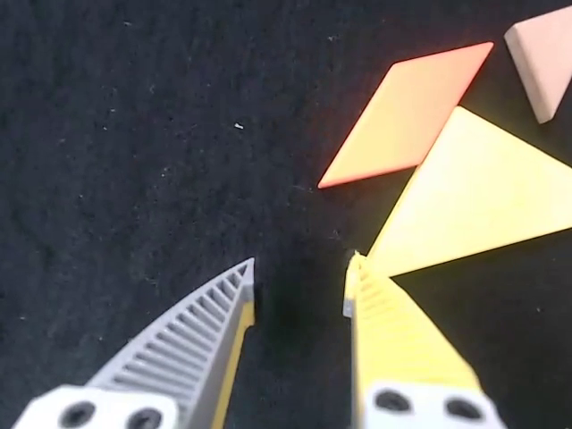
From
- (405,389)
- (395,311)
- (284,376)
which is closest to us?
(405,389)

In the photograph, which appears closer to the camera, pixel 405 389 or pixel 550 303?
pixel 405 389

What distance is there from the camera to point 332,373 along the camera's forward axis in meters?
0.138

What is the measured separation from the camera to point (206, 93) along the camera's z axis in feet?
0.474

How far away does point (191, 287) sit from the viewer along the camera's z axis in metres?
0.140

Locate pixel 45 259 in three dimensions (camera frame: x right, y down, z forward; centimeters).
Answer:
(-8.0, 1.8, 14.2)

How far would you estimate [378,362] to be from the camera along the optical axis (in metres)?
0.086

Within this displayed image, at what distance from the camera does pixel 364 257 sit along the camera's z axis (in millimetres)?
135

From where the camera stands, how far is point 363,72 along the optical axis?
14.4 cm

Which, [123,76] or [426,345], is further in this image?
[123,76]

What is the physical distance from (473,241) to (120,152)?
12.4cm

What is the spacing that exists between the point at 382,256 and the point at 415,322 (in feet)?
0.128

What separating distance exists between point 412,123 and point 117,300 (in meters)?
0.118

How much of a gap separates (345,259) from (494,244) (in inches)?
1.92

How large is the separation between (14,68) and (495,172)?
171 mm

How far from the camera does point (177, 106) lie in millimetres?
144

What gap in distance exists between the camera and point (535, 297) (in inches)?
5.45

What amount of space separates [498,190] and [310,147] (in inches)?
2.51

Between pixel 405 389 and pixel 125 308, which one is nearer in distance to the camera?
pixel 405 389

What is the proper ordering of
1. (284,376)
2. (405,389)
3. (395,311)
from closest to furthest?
(405,389) < (395,311) < (284,376)

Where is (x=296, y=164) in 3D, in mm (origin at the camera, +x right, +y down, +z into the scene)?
(7, -16, 143)

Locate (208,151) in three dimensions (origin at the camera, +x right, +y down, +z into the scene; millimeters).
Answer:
(-24, -20, 143)

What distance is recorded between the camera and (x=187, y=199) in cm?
14.2
